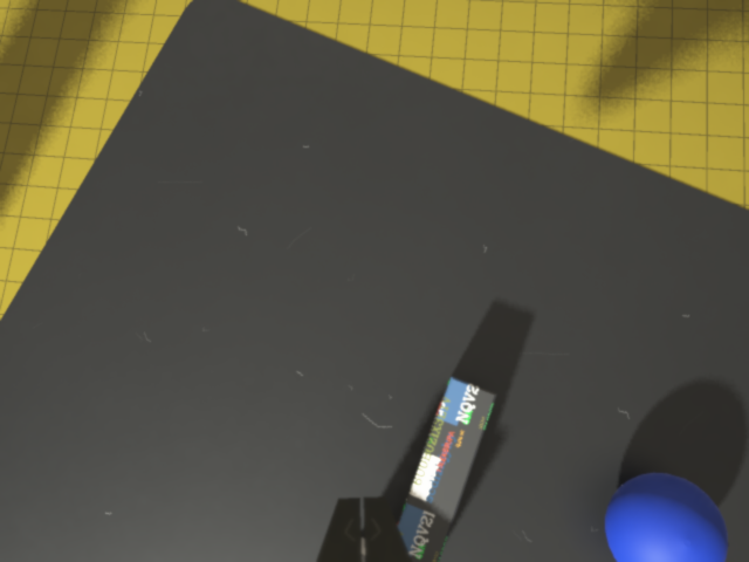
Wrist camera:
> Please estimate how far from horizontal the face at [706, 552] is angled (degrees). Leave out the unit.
21
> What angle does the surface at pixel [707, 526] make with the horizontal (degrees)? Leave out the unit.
29
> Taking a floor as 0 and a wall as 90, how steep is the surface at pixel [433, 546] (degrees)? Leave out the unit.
0
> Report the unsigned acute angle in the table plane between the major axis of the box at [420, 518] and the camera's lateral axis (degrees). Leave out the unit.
69
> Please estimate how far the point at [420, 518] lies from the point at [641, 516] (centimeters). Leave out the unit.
7.8
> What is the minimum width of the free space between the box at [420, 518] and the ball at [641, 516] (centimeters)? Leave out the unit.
5.4
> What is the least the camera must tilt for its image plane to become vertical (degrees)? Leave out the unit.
78
